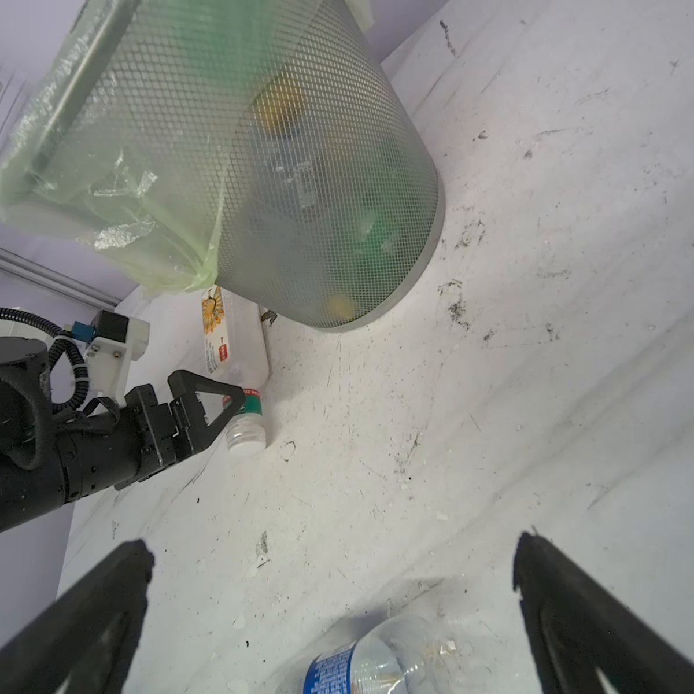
Prompt: What would it take, sideways and vertically, for the arm to point at the blue label at (328, 673)? A rough figure will do. Tell me briefly.
Response: 0.00 m left and 0.20 m down, roughly.

Prompt: Along the gripper's forward direction, how far do the fingertips have left to the blue label at (328, 673)? A rough figure will do. Tell me briefly.
Response: About 0.07 m, forward only.

